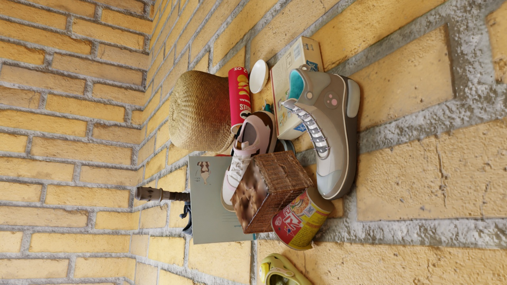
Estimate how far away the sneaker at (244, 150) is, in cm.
93.7
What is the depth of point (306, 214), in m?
0.720
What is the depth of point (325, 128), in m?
0.670
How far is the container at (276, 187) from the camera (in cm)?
86.0
